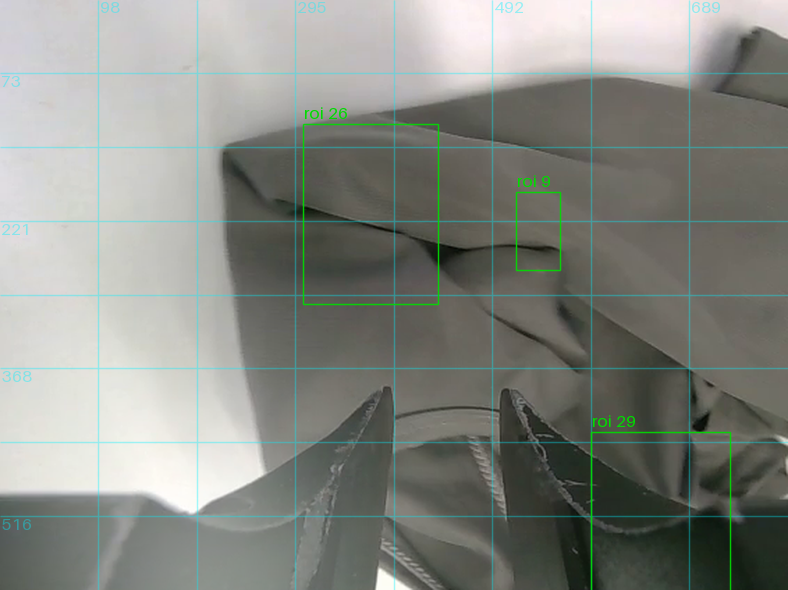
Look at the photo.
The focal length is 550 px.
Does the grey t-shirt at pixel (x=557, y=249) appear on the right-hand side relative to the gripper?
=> Yes
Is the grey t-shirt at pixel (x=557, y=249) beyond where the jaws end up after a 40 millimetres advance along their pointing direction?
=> Yes
